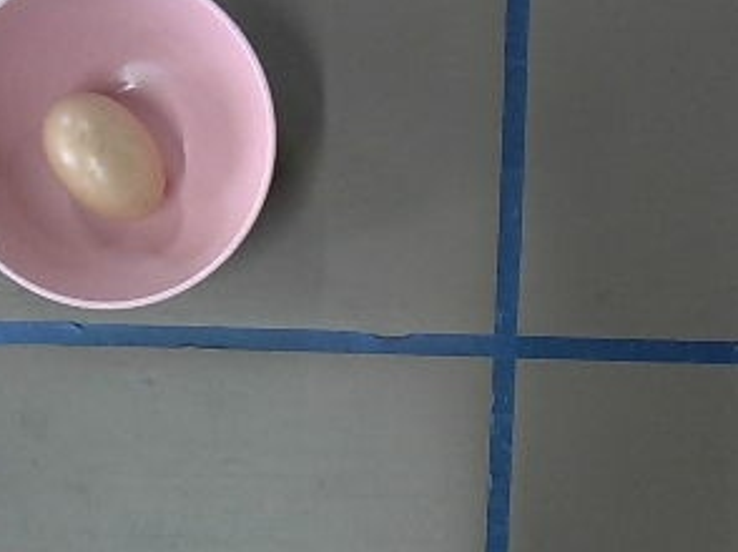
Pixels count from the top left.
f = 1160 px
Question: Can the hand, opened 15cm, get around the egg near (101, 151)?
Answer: Yes.

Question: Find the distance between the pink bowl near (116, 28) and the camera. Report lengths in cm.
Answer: About 48.1cm.

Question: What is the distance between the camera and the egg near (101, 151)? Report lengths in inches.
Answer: About 19.4in.

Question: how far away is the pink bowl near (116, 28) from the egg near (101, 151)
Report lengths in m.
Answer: About 0.051m.

